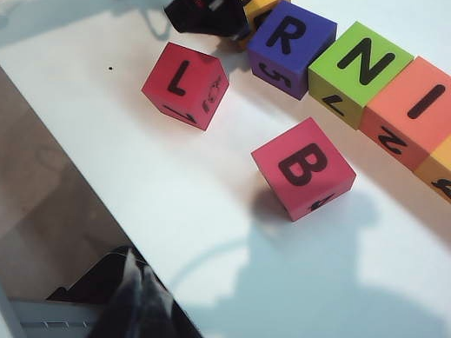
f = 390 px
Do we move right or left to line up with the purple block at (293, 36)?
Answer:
right
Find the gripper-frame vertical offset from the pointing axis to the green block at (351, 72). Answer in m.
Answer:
down by 0.034 m
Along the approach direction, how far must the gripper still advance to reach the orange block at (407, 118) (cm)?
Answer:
about 17.0 cm
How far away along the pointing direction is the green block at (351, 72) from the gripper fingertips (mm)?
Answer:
about 205 mm
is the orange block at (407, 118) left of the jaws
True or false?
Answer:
false
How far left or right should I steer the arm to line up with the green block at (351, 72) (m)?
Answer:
right by 0.130 m
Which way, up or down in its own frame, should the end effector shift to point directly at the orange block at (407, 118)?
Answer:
down
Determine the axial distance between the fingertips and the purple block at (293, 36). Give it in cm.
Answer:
about 24.1 cm
